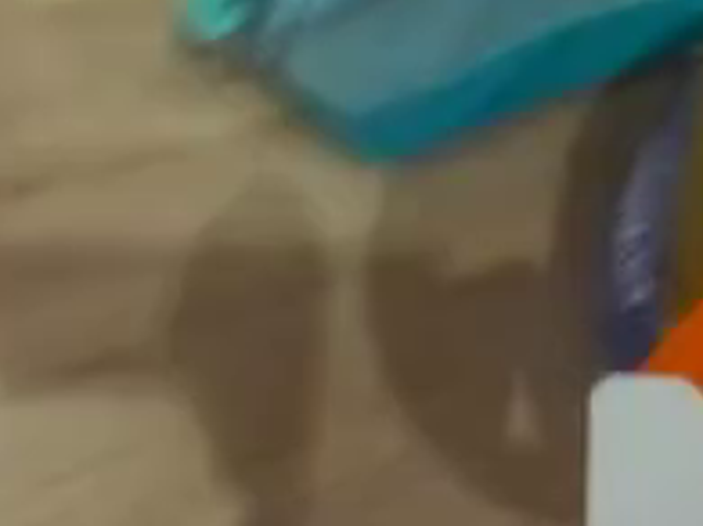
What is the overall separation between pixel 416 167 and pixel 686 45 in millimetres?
87

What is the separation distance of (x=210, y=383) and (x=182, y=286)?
25mm

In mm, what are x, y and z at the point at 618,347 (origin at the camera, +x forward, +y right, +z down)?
(354, 73, 23)

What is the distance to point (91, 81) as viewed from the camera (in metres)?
0.343

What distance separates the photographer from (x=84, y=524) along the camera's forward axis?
32.4 centimetres

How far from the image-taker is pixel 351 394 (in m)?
0.341

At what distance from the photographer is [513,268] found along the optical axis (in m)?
0.355

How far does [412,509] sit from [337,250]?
69mm

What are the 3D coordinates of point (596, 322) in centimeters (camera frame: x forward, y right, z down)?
(35.6, 6.7, 1.6)

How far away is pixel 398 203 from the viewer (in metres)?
0.352

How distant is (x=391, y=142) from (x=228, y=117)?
43 millimetres

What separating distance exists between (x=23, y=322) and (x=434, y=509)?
10.8 centimetres

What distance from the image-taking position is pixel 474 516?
0.341 m

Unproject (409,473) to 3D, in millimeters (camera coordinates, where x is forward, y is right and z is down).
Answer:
(340, 15, 54)

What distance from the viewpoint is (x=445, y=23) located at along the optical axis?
1.022ft

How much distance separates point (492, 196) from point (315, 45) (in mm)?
79

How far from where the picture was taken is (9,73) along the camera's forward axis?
0.340 metres

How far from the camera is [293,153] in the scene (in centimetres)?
34.9
